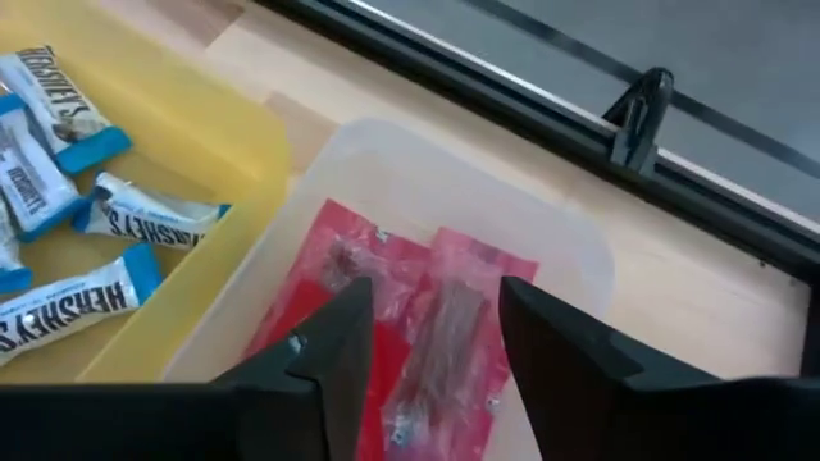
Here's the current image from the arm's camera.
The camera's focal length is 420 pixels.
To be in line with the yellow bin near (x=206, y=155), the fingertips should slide 12.5 centimeters left.
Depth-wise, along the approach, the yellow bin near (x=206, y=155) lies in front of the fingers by 14.1 centimeters.
